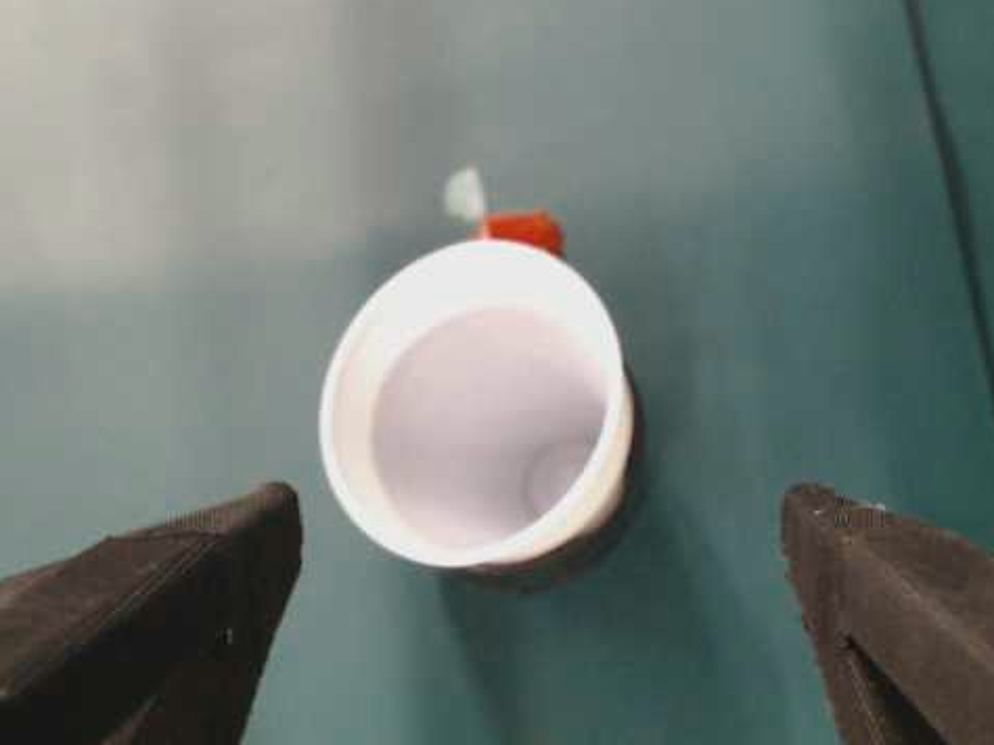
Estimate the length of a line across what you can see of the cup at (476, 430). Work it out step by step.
Real size: about 8.1 cm
Edge pixels: (476, 241), (476, 570)
Size in the image = 570 - 241 = 329 px
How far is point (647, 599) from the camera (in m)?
0.39
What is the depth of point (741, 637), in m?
0.39
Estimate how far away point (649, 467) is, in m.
0.40
